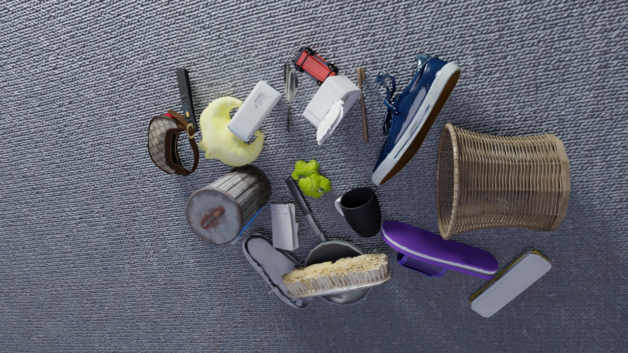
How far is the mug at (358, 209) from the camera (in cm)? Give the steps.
Opposite edges: (348, 191), (377, 233)
True span parallel to the image plane ≈ 12.0 cm
Span in pixels = sqrt((377 - 348)^2 + (233 - 191)^2) = 51 px
Focal length ≈ 450 px
Depth = focal length * true span / span in pixels = 450 * 12.0 / 51 = 105.9 cm
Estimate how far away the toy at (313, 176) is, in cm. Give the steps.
Opposite edges: (297, 160), (320, 196)
True span parallel to the image plane ≈ 10.0 cm
Span in pixels = sqrt((320 - 297)^2 + (196 - 160)^2) = 43 px
Depth = focal length * true span / span in pixels = 450 * 10.0 / 43 = 104.7 cm
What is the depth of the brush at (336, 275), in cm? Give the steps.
Opposite edges: (285, 287), (389, 265)
True span parallel to the image plane ≈ 24.9 cm
Span in pixels = sqrt((389 - 285)^2 + (287 - 265)^2) = 106 px
Depth = focal length * true span / span in pixels = 450 * 24.9 / 106 = 105.7 cm
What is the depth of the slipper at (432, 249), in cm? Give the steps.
Opposite edges: (380, 231), (496, 271)
True span parallel to the image plane ≈ 28.0 cm
Span in pixels = sqrt((496 - 380)^2 + (271 - 231)^2) = 123 px
Depth = focal length * true span / span in pixels = 450 * 28.0 / 123 = 102.4 cm
